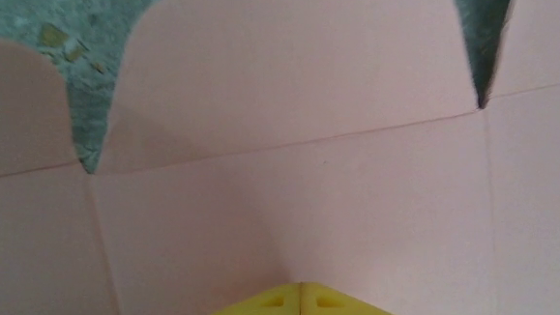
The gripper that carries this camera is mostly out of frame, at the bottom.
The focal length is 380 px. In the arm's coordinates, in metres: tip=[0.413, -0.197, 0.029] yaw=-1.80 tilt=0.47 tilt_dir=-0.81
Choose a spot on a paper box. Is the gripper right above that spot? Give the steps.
Paper box: pixel (300, 136)
Spot straight below the gripper: (289, 292)
Offset right in the image: about 0.003 m
Offset up in the image: about 0.041 m
Image right, in the arm's axes = (cos(yaw), sin(yaw)) = (cos(-1.80), sin(-1.80)) = (-0.227, -0.974)
Image up, in the arm's axes = (-sin(yaw), cos(yaw)) = (0.974, -0.227)
Move = offset right * image right + offset up * image up = 0.003 * (-0.227, -0.974) + 0.041 * (0.974, -0.227) = (0.039, -0.012) m
New position = tip + move = (0.413, -0.197) + (0.039, -0.012) = (0.452, -0.209) m
Distance to move = sqrt(0.039^2 + (-0.012)^2) = 0.041 m
Lined up (within 0.02 m)? 0.041 >= 0.02, so no
